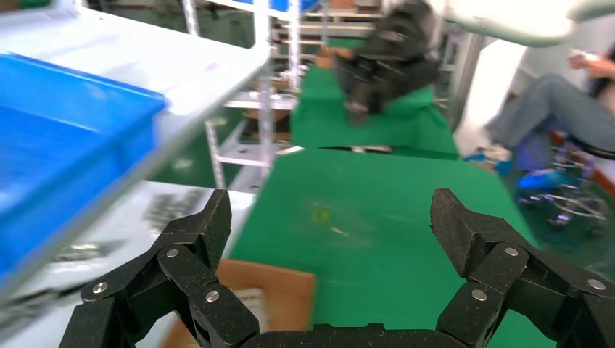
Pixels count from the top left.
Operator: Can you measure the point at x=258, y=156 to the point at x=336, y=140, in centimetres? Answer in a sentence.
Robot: The real-world distance between the point at x=258, y=156 and the point at x=336, y=140 is approximately 57.3 centimetres.
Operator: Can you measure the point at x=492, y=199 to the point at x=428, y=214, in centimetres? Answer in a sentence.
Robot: The real-world distance between the point at x=492, y=199 and the point at x=428, y=214 is approximately 17.6 centimetres.
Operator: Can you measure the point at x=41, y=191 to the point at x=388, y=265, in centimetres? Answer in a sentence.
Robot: The real-world distance between the point at x=41, y=191 and the point at x=388, y=265 is approximately 51.3 centimetres.
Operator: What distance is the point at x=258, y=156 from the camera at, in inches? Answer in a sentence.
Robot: The point at x=258, y=156 sits 71.3 inches from the camera.
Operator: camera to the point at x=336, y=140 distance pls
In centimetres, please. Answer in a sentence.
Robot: In this image, the depth of the point at x=336, y=140 is roughly 141.7 centimetres.
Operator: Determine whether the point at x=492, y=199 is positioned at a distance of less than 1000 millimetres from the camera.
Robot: yes
